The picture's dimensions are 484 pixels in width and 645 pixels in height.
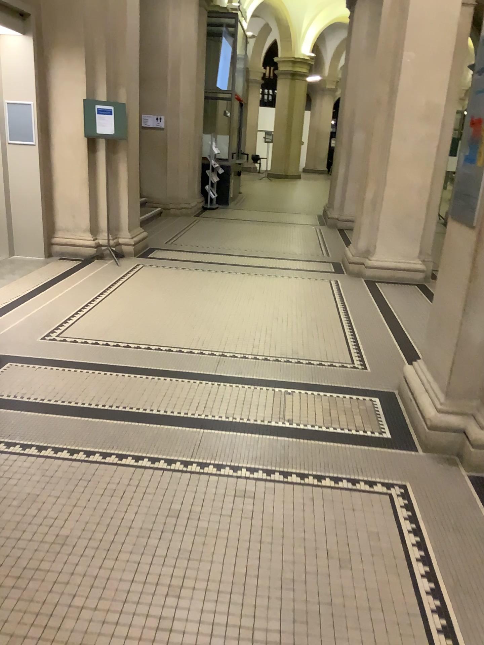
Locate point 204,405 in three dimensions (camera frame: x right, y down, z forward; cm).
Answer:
(-22, 53, 318)

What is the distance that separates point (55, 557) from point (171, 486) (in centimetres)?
59

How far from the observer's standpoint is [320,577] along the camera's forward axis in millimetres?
1965

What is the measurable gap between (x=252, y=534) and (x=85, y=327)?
2590mm

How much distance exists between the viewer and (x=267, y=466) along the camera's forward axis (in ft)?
8.57

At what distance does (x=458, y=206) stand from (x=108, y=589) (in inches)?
96.8

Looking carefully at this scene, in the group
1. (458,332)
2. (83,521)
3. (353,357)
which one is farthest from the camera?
(353,357)

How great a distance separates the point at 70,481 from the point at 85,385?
987 mm

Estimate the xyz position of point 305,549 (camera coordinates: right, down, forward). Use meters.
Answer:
(0.25, 0.91, 2.10)

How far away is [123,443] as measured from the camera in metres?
2.73

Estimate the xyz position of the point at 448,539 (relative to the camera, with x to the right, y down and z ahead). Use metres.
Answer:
(0.85, 0.92, 2.19)

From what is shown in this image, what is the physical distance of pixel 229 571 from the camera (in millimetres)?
1964

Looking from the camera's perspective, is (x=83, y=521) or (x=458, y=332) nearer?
(x=83, y=521)

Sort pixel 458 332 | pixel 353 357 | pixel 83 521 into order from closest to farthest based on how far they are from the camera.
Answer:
pixel 83 521, pixel 458 332, pixel 353 357

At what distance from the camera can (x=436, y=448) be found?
9.32 feet

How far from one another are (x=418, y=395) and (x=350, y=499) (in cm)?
91

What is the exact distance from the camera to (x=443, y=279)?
3.02 m

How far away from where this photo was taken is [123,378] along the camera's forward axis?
3.46m

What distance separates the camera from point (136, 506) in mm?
2268

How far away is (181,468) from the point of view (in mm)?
2533

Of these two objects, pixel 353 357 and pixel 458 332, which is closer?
pixel 458 332

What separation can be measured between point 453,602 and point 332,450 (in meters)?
1.00

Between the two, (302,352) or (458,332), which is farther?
(302,352)
